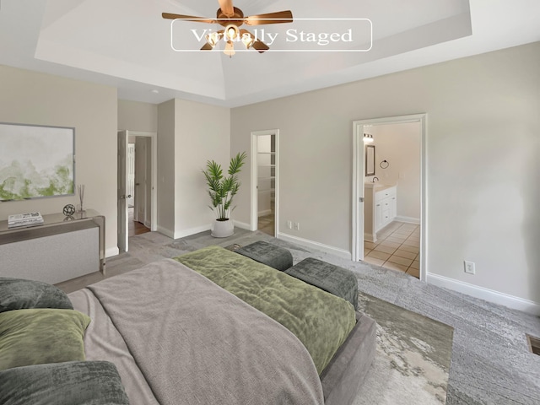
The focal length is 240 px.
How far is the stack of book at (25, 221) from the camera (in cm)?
270.7
